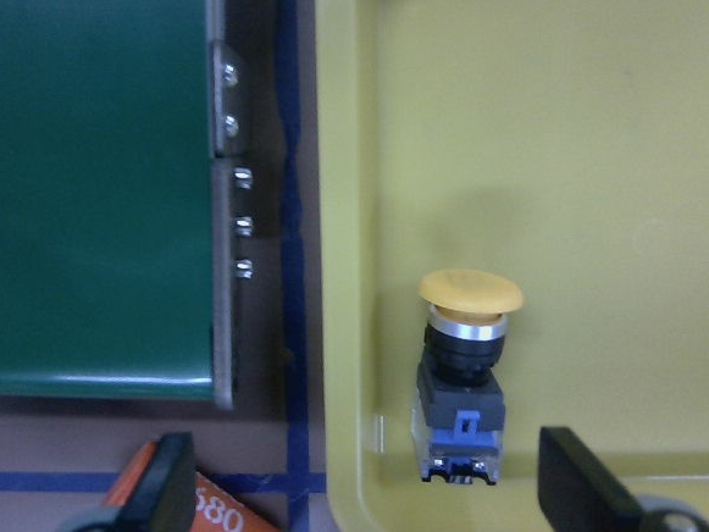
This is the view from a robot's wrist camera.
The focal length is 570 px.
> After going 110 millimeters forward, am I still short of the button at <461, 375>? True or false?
False.
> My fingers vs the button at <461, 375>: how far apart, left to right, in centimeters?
Right: 4.1 centimeters.
